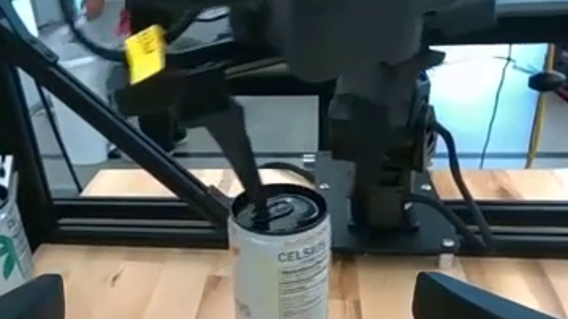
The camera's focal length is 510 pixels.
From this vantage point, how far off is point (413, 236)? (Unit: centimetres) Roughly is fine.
50 centimetres from the camera.
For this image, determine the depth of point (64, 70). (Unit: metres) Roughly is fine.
Looks like 0.46 metres.
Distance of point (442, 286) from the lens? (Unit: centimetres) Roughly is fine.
It's roughly 10 centimetres from the lens.
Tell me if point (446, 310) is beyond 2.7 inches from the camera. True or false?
True
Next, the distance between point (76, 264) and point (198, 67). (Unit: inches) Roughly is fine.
About 14 inches.
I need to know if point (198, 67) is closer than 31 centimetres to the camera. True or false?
True
